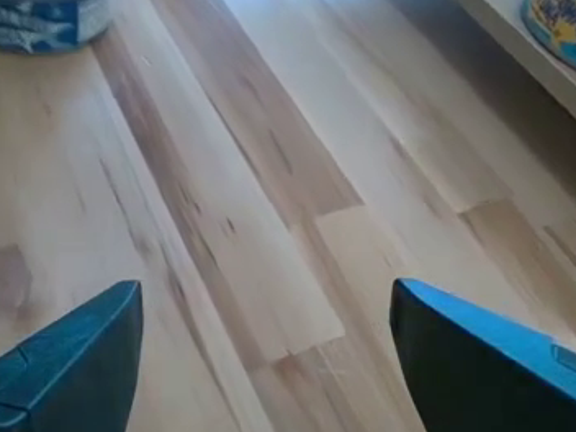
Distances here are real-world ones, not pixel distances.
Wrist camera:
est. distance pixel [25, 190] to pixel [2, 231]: 20 millimeters
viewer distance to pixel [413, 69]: 327 millimeters
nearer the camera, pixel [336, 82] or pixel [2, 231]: pixel [2, 231]
